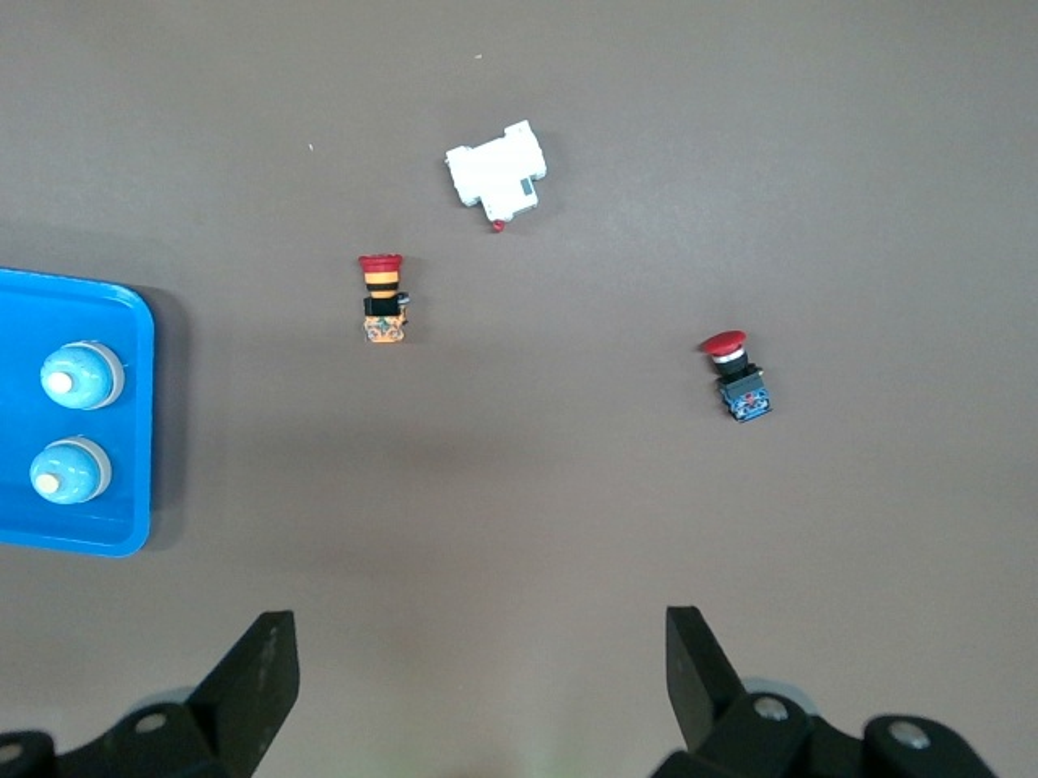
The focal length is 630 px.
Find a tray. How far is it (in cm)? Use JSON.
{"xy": [49, 312], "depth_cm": 58.4}
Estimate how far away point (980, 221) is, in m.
0.553
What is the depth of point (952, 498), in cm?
60.2
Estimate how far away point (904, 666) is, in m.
0.637
